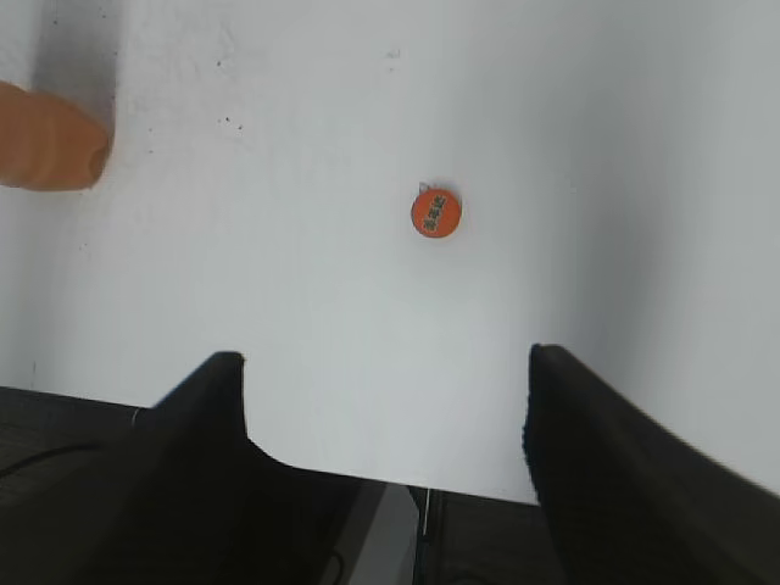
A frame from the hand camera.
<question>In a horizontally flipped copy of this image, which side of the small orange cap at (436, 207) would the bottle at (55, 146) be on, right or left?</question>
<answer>right</answer>
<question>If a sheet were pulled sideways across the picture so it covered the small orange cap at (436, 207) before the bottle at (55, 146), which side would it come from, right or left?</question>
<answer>right</answer>
